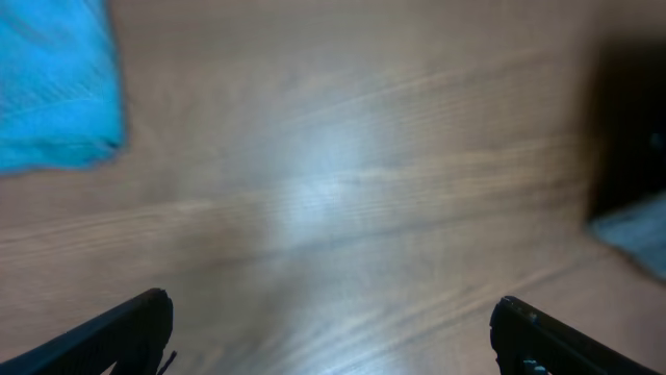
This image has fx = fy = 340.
depth order the surface at (216, 24) vs the surface at (557, 39) - farther ... The surface at (557, 39).
camera-to-surface at (314, 338) distance ... 37.9 centimetres.
viewer distance to the surface at (121, 94) ... 36.5 centimetres.
depth at the surface at (119, 317) ... 7.3 centimetres.
the surface at (593, 257) depth (from camera) ... 44.9 centimetres.
depth at the surface at (437, 296) ... 40.8 centimetres.
